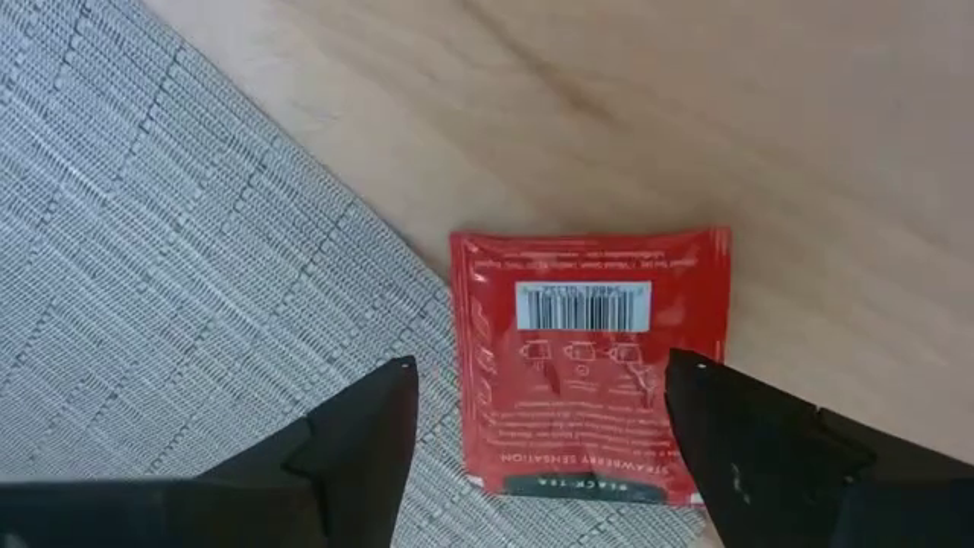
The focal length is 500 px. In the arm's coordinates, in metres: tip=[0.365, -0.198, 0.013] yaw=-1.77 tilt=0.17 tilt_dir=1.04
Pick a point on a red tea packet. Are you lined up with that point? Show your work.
Red tea packet: at (591, 366)
Going straight down, the gripper lands at: (539, 349)
Offset right in the image ≈ 0.013 m
Offset up in the image ≈ -0.004 m
Image right, in the arm's axes = (cos(yaw), sin(yaw)) = (cos(-1.77), sin(-1.77)) = (-0.198, -0.980)
Image up, in the arm's axes = (-sin(yaw), cos(yaw)) = (0.980, -0.198)
Move = offset right * image right + offset up * image up = 0.013 * (-0.198, -0.980) + (-0.004) * (0.980, -0.198) = (-0.006, -0.012) m
Target = tip + move = (0.365, -0.198) + (-0.006, -0.012) = (0.359, -0.210) m
Distance to move = sqrt((-0.006)^2 + (-0.012)^2) = 0.013 m
Lined up (within 0.02 m)? 0.013 < 0.02, so yes
